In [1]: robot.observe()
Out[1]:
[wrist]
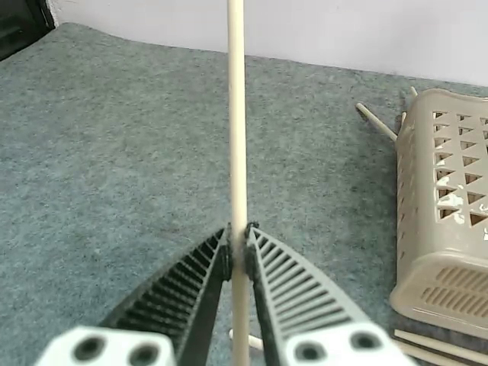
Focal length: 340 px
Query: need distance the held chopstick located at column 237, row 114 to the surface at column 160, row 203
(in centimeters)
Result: They're about 18.3 centimeters apart.
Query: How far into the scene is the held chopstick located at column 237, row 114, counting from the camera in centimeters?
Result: Approximately 12.9 centimeters.
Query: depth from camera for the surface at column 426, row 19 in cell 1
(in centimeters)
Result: It's about 38.8 centimeters away.
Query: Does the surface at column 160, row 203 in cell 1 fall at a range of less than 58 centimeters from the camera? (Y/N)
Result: Y
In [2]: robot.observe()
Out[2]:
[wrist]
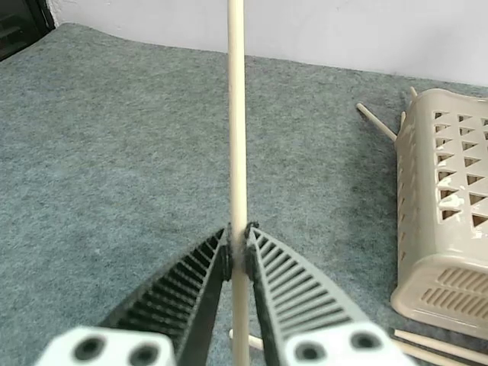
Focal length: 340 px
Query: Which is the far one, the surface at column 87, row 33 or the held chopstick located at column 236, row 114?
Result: That's the surface at column 87, row 33.
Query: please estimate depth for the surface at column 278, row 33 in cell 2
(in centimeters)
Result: 45.1 centimeters from the camera.
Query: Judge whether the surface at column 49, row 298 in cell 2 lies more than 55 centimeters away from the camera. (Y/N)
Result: N
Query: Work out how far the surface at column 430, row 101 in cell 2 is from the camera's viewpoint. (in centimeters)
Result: About 27.4 centimeters from the camera.
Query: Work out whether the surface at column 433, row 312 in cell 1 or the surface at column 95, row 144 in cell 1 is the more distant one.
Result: Farther: the surface at column 95, row 144 in cell 1
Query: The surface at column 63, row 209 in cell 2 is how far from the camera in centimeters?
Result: Roughly 29.1 centimeters.
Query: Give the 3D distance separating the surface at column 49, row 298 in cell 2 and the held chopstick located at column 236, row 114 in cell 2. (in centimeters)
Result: Somewhere around 19.8 centimeters.
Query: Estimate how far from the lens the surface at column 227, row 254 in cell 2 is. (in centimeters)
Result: I'd estimate 12.8 centimeters.
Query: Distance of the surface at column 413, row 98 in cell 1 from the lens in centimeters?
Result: Roughly 39.9 centimeters from the viewpoint.
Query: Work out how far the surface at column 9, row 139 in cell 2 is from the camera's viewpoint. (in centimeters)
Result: 35.8 centimeters or so.
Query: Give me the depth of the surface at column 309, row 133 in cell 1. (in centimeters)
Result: Roughly 35.5 centimeters.
